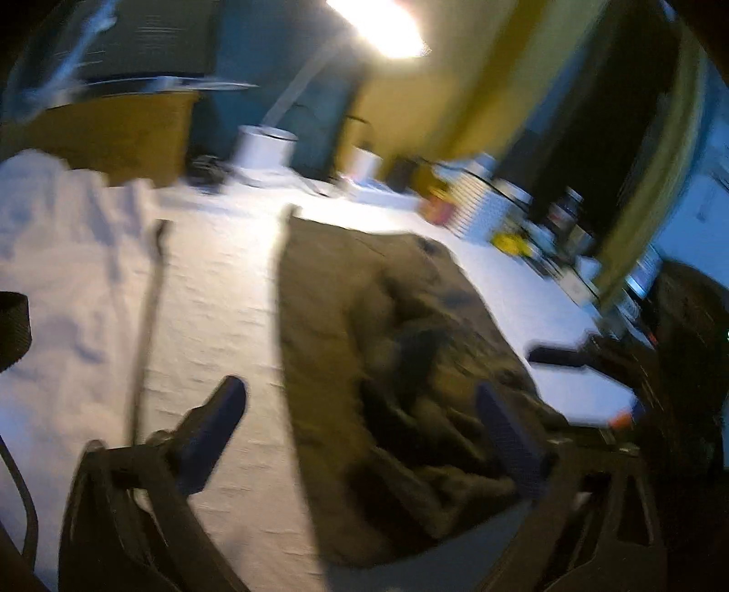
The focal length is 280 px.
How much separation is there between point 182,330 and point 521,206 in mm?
621

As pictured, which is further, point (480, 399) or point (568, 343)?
point (568, 343)

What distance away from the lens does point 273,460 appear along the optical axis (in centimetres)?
13.9

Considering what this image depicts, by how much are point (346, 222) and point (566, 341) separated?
0.421 metres

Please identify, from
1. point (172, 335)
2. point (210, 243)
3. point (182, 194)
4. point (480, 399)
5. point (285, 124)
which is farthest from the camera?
point (285, 124)

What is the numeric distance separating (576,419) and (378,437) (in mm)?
295

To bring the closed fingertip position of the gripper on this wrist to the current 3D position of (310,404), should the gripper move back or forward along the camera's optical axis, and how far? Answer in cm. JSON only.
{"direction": "forward", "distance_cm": 4.2}

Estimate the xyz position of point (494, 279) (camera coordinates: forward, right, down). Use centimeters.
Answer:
(44.7, 22.8, -3.6)

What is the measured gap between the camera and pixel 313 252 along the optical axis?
0.282m

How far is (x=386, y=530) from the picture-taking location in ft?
0.411

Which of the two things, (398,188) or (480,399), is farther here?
(398,188)

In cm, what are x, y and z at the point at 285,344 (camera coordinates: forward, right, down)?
(20.0, -5.7, 3.2)

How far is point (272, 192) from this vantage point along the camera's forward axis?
0.375 meters

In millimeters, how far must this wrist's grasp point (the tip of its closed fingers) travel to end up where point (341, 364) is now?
71

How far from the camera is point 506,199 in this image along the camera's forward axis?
48.3 centimetres

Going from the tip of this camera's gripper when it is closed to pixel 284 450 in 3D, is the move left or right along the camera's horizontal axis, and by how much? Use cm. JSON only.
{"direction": "left", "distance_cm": 4.7}

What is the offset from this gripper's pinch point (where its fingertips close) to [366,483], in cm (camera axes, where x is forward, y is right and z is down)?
(1.4, 0.3, 7.7)

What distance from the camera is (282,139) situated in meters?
0.376

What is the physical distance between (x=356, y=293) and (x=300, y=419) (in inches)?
4.89

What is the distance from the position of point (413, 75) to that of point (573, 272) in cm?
57.0

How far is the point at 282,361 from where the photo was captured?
190 millimetres

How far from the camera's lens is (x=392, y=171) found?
0.494 metres

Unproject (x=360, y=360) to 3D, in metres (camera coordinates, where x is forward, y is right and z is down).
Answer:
(0.204, -0.002, 0.045)

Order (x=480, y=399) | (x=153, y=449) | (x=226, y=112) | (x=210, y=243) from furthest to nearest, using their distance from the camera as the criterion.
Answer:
1. (x=226, y=112)
2. (x=210, y=243)
3. (x=480, y=399)
4. (x=153, y=449)

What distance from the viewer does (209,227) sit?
0.261 m

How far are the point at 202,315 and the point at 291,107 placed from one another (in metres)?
0.368

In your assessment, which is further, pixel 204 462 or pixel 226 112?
pixel 226 112
